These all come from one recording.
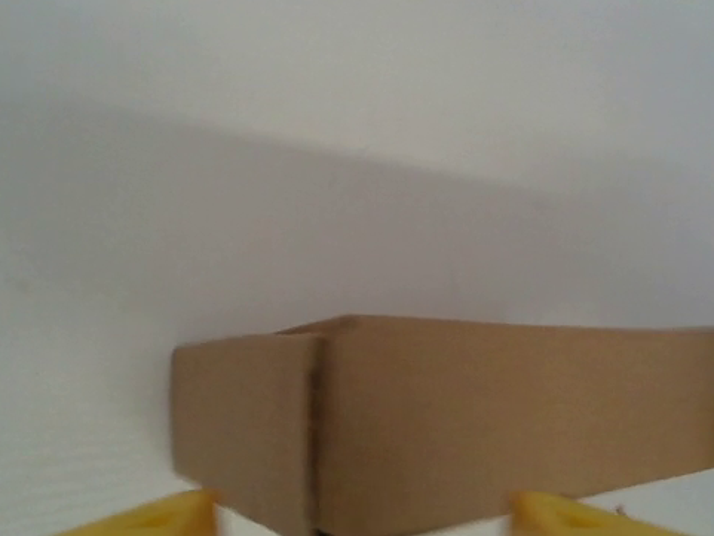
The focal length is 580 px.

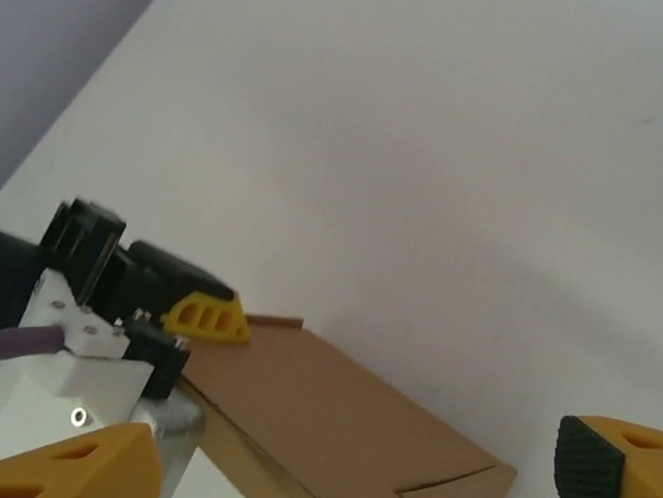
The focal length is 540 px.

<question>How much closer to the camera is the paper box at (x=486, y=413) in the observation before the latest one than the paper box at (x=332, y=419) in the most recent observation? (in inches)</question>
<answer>3.2 inches</answer>
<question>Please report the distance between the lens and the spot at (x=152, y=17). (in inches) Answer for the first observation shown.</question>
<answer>approx. 7.9 inches</answer>
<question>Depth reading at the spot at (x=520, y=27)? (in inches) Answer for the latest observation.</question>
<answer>approx. 14.2 inches</answer>
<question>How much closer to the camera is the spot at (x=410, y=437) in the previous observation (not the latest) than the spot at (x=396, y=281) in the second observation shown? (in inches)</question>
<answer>8.4 inches</answer>
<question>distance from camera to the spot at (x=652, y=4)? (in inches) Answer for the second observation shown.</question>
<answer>approx. 12.5 inches</answer>
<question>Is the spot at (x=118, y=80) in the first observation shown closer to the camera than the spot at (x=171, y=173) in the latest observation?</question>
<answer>yes</answer>
